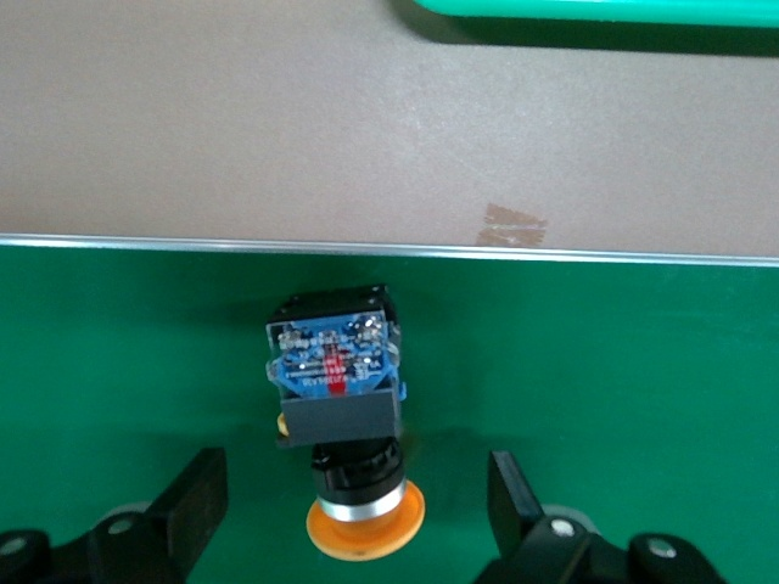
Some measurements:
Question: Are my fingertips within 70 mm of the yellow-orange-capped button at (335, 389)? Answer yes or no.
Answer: yes

